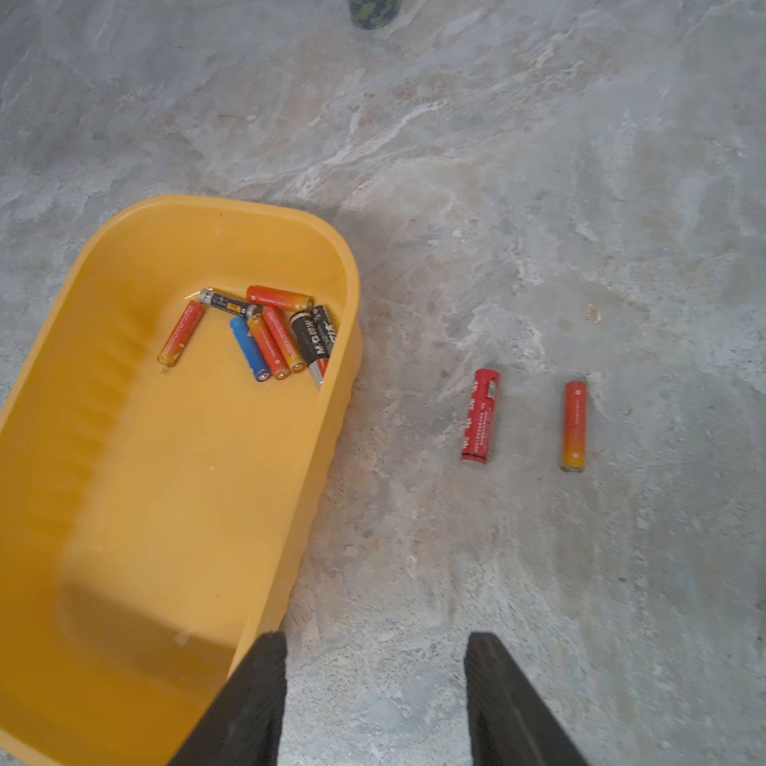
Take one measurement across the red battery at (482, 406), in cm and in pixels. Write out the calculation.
Physical size ~ 4.7 cm
Opposite edges: (474, 461), (489, 370)
Apparent size = sqrt((489 - 474)**2 + (461 - 370)**2) = 92 px
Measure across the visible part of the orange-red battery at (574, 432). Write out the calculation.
Physical size ~ 4.4 cm
Opposite edges: (573, 471), (577, 381)
Apparent size = sqrt((577 - 573)**2 + (471 - 381)**2) = 90 px
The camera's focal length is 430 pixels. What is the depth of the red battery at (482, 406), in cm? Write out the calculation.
Distance from the camera = focal length * physical size / apparent size = 430 * 4.7 / 92 = 22.0 cm
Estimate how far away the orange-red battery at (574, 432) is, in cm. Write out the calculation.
Distance from the camera = focal length * physical size / apparent size = 430 * 4.4 / 90 = 21.0 cm
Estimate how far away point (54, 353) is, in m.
0.23
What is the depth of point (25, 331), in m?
0.33
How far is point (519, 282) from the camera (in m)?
0.26
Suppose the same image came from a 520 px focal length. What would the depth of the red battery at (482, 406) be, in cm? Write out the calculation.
Distance from the camera = focal length * physical size / apparent size = 520 * 4.7 / 92 = 26.6 cm
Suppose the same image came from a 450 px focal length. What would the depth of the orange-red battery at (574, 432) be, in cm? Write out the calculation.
Distance from the camera = focal length * physical size / apparent size = 450 * 4.4 / 90 = 22.0 cm
